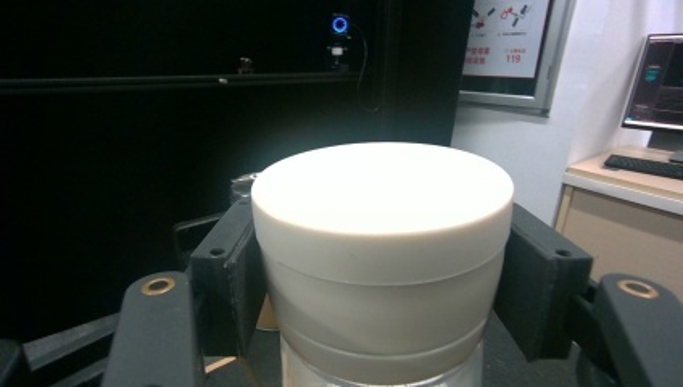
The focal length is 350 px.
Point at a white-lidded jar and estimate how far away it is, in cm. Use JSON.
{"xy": [384, 234], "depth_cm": 5.5}
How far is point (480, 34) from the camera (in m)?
1.370
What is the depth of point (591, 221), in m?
1.239
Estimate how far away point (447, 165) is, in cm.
8.1
